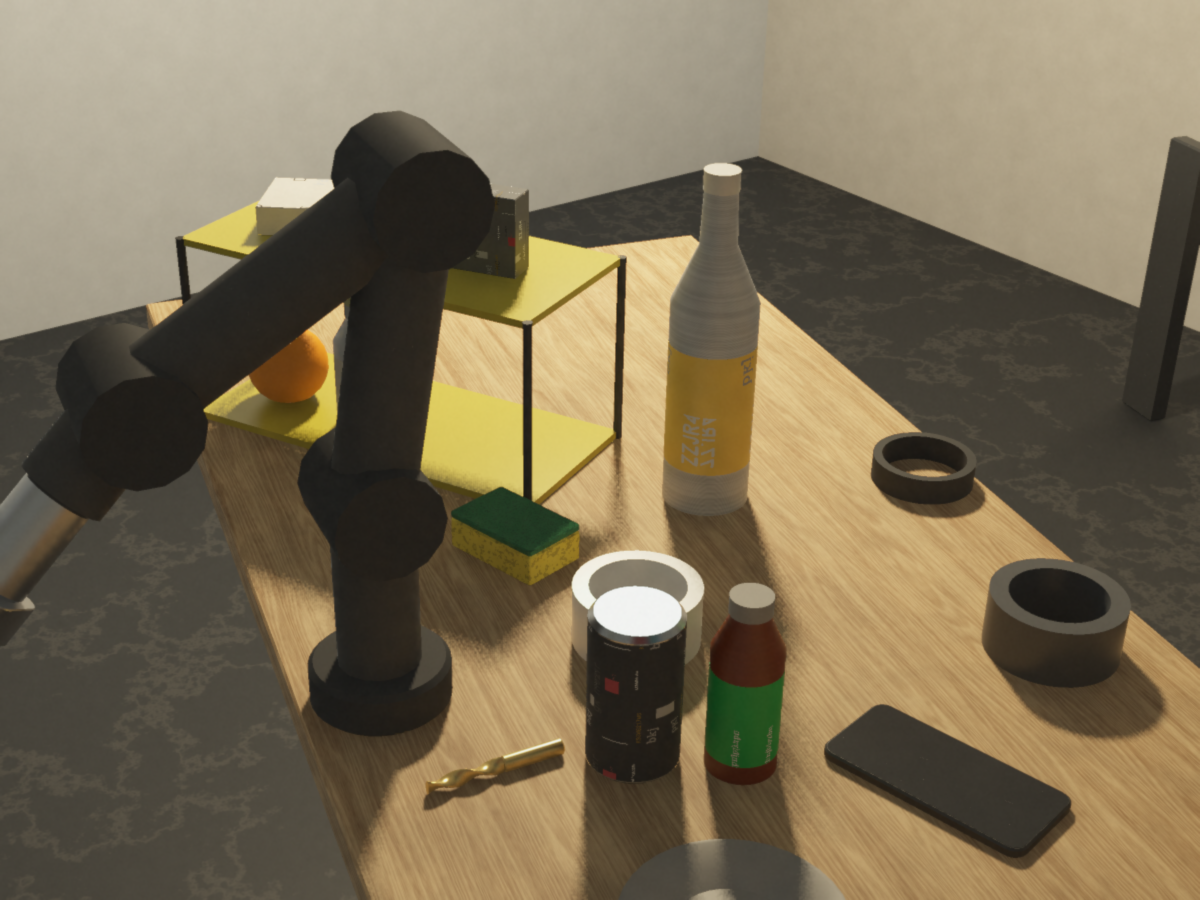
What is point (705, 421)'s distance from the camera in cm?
141.8

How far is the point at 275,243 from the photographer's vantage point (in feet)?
3.419

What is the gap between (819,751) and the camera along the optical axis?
3.870 feet

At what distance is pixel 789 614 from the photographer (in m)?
1.330

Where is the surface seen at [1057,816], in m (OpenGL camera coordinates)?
(0.303, -0.242, -1.113)

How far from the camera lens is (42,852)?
222.3 cm

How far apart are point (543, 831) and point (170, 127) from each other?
9.452 ft

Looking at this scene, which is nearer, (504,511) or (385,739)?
(385,739)

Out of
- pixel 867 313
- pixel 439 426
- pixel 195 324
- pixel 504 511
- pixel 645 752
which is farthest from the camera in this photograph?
pixel 867 313

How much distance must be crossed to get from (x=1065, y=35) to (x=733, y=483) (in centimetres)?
275.3

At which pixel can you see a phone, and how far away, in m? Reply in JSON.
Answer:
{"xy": [949, 780], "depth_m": 1.142}

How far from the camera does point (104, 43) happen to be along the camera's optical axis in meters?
3.503

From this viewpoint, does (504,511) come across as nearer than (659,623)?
No

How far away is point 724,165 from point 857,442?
348mm

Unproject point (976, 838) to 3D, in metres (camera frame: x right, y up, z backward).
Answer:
(0.246, -0.254, -1.099)

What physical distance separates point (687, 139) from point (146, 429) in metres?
3.708

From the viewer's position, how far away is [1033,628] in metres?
1.237

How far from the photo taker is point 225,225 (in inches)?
61.04
